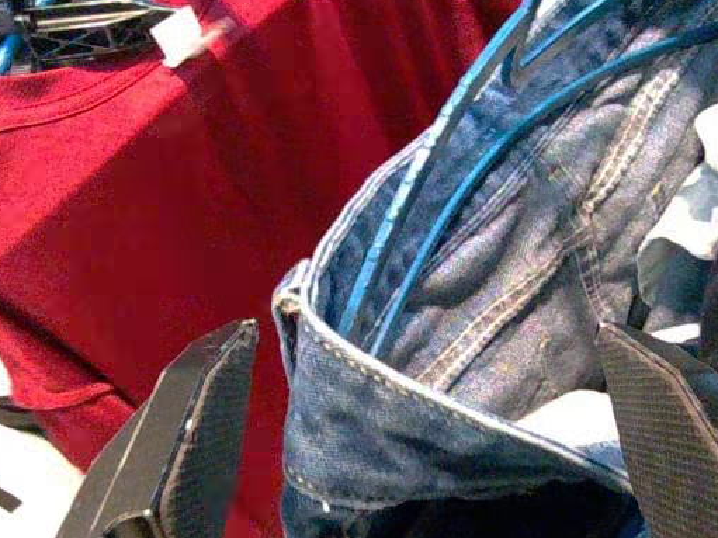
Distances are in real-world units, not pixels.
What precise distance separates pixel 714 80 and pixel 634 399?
16.2 centimetres

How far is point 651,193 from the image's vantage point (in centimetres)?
20.4

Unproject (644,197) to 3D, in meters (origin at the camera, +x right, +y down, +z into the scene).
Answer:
(0.105, -0.026, 0.205)

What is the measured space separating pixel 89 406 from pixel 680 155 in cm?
38.0

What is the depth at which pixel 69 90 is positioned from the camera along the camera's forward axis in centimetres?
37.1

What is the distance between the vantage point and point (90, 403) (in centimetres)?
39.4

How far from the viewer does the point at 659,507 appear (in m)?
0.087

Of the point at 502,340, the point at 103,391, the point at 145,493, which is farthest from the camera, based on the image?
the point at 103,391

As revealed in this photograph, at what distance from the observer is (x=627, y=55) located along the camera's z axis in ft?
0.667

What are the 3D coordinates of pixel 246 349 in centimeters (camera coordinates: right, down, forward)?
(-2.0, 1.4, 10.1)

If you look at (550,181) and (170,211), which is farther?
(170,211)

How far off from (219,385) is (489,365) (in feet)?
0.422

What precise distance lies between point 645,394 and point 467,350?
0.106 m

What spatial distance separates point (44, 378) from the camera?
383mm

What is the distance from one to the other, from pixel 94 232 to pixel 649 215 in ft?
1.075

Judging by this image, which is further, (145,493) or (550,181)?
(550,181)

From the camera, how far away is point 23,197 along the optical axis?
0.358 metres

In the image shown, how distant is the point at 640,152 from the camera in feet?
0.663

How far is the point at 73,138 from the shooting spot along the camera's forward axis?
0.366 m

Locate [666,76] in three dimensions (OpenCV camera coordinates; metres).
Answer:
(0.112, -0.070, 0.201)

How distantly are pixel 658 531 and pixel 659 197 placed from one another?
149 mm

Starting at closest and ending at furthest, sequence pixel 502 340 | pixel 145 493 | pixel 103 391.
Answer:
pixel 145 493 → pixel 502 340 → pixel 103 391

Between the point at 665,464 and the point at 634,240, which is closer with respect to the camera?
the point at 665,464
